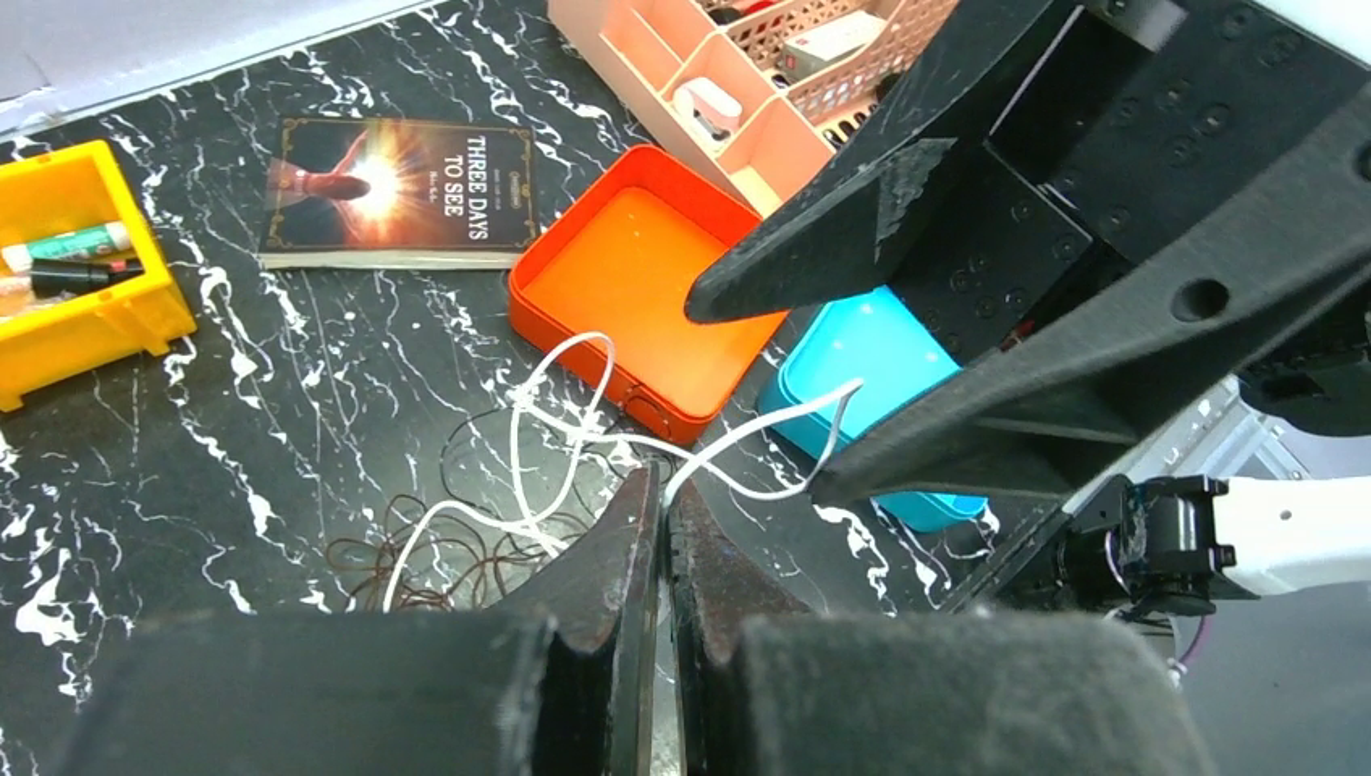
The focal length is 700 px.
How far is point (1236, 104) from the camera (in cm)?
14.0
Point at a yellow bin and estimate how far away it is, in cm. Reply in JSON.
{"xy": [63, 189], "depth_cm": 45.6}
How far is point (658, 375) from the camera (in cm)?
56.0
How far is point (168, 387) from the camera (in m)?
0.480
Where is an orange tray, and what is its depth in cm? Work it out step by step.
Pixel: (602, 278)
Opposite edges: (561, 217), (752, 358)
Apparent span = sqrt((752 - 561)**2 + (358 - 217)**2) = 237 px
Physical span ~ 19.2 cm
Depth = focal length * physical span / apparent span = 700 * 19.2 / 237 = 56.7 cm
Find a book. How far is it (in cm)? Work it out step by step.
Pixel: (396, 193)
Opposite edges: (267, 194), (532, 194)
Apparent span = 532 - 267 = 265 px
Physical span ~ 20.4 cm
Depth = focal length * physical span / apparent span = 700 * 20.4 / 265 = 53.9 cm
